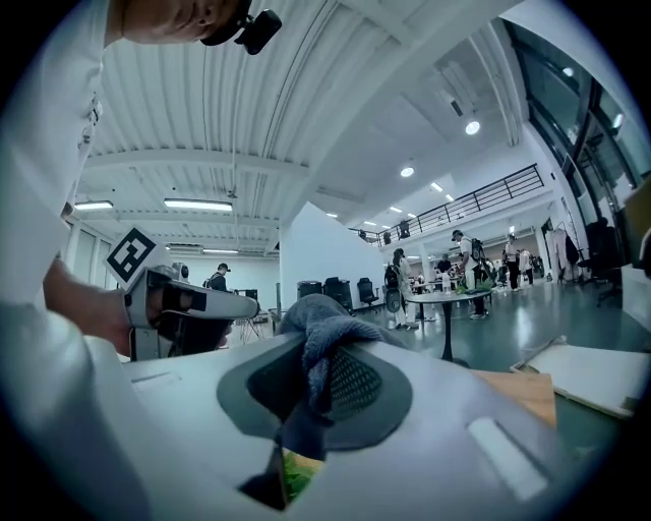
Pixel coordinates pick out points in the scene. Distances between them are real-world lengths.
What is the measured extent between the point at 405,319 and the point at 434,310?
4.835ft

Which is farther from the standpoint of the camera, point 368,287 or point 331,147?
point 368,287

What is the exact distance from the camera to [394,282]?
8.781 feet

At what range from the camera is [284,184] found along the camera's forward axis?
249.4 centimetres

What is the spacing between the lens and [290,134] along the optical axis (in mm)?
1542

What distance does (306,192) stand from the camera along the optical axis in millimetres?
2385

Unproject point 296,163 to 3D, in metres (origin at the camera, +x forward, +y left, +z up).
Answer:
(2.036, 0.370, 1.367)

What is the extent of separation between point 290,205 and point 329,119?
1.689 metres

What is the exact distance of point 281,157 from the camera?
187.8cm

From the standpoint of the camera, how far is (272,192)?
269.5cm

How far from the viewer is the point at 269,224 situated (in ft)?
12.298

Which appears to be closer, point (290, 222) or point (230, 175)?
point (230, 175)

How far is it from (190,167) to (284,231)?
230.9 centimetres

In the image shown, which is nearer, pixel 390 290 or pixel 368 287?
pixel 390 290

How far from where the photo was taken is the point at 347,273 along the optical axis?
4753mm

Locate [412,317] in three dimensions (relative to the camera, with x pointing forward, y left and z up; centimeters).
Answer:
(255.7, -171.7, -116.3)

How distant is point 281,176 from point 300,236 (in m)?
1.883
